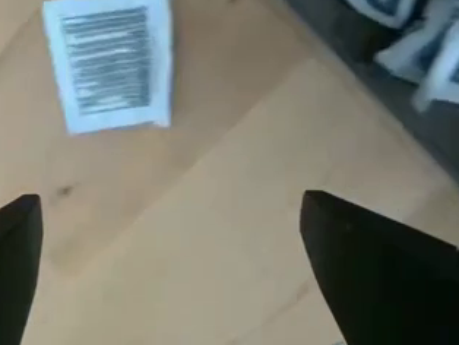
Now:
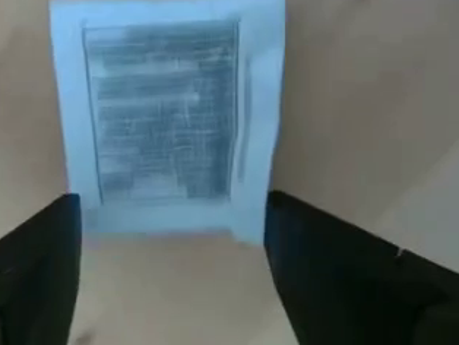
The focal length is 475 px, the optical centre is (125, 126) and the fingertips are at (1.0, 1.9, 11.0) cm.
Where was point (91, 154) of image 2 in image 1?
[71, 86]
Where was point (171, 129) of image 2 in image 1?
[116, 69]
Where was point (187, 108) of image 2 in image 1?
[124, 57]
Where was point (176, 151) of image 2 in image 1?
[119, 82]
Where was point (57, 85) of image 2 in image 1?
[49, 48]
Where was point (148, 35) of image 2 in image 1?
[98, 19]
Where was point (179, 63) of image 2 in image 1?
[117, 33]
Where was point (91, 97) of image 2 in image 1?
[68, 55]
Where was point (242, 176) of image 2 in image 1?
[157, 91]
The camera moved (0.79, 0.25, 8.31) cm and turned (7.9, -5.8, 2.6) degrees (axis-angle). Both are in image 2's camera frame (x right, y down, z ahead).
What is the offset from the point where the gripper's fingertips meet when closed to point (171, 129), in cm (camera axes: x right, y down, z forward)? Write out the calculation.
Match in image 1: (116, 69)
Lens distortion: small
With the camera's turn undone = (116, 69) rotated by (-7.9, 5.8, -2.6) degrees = (163, 134)
Parallax in x = 163 − 171 = -8 px, too small to triangulate
Estimated depth ≈ 10.0 cm
Right of the camera = (x − centre x) × depth / focal length = (171 − 125) × 10.0 / 475 = 1.0 cm
Down from the camera = (y − centre y) × depth / focal length = (129 − 126) × 10.0 / 475 = 0.1 cm
From the fingertips = (right, down, depth) − fingertips = (1.0, 0.1, 10.0) − (1.0, 1.9, 11.0) = (0.0, -1.8, -1.0) cm
Is that point where the fingertips would close? no
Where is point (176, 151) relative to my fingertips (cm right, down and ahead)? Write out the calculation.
Match in image 1: (119, 82)
Lens distortion: small
With the camera's turn undone = (119, 82) rotated by (-7.9, 5.8, -2.6) degrees = (167, 147)
Parallax in x = 167 − 176 = -9 px, too small to triangulate
Estimated depth ≈ 10.1 cm
Right of the camera = (x − centre x) × depth / focal length = (176 − 125) × 10.1 / 475 = 1.1 cm
Down from the camera = (y − centre y) × depth / focal length = (151 − 126) × 10.1 / 475 = 0.5 cm
From the fingertips = (right, down, depth) − fingertips = (1.1, 0.5, 10.1) − (1.0, 1.9, 11.0) = (0.1, -1.4, -0.9) cm
Is that point where the fingertips would close? maybe
